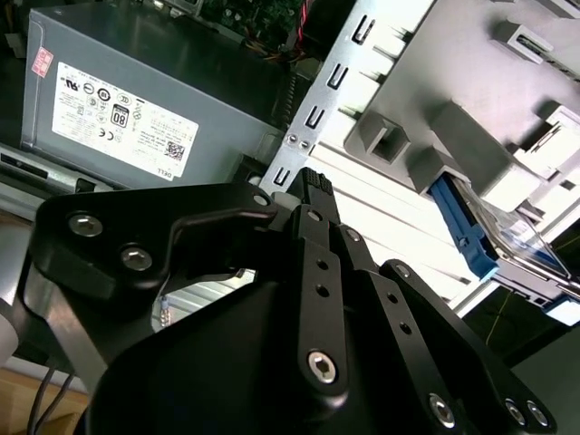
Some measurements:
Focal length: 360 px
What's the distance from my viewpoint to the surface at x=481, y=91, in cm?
32.5 centimetres or so.
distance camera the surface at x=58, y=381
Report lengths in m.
0.924 metres or so.
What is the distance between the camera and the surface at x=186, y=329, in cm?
It's about 6.8 centimetres away.
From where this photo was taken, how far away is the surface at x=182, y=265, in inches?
3.8 inches from the camera.
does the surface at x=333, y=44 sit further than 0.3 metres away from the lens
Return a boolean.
False
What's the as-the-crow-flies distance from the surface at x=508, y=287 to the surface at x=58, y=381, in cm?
It's about 108.1 centimetres.
